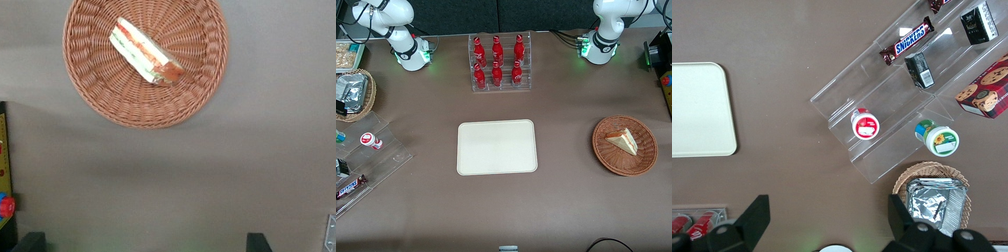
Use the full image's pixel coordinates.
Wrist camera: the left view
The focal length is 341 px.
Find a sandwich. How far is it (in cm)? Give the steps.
Pixel: (146, 51)
Endpoints: (132, 67), (153, 42)
Apparent size = sqrt((153 - 132)**2 + (67 - 42)**2) = 33 px
True size ~ 5.4 cm
Distance = focal length * true size / apparent size = 341 * 5.4 / 33 = 55.8 cm
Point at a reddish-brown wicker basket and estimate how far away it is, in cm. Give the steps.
Pixel: (94, 90)
Endpoints: (63, 37), (227, 49)
Apparent size = sqrt((227 - 63)**2 + (49 - 37)**2) = 164 px
True size ~ 29.0 cm
Distance = focal length * true size / apparent size = 341 * 29.0 / 164 = 60.3 cm
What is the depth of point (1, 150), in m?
0.673
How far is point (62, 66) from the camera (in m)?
0.667
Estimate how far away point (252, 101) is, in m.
0.680
